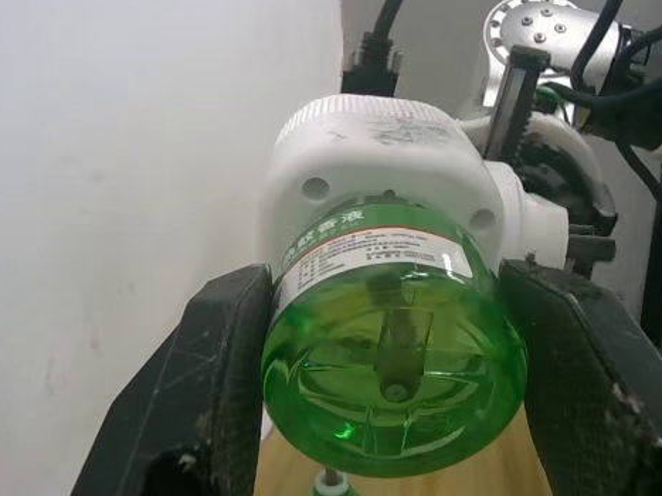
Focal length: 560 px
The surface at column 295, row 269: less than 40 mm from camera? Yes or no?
no

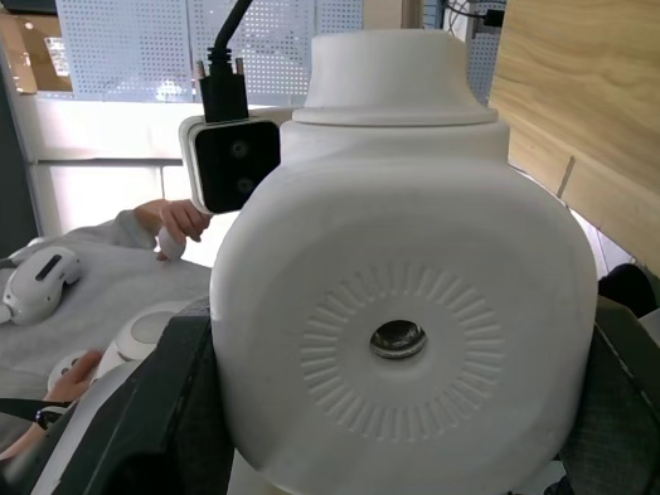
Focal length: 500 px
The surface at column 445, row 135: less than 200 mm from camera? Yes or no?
yes

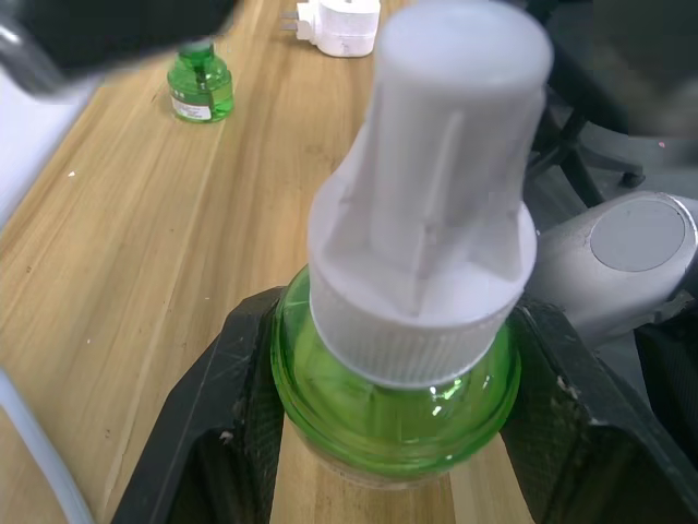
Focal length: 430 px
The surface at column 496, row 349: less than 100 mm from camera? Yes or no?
yes

